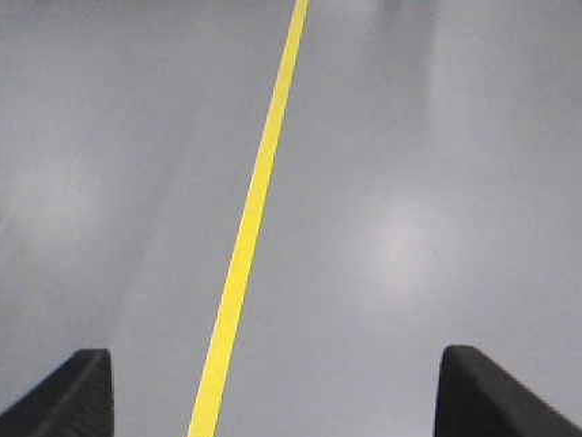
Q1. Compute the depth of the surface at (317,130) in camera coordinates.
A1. 7.4 ft

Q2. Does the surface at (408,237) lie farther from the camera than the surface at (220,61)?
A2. no

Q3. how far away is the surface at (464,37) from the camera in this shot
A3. 9.5 ft

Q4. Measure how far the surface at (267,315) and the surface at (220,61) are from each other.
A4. 4.1 ft

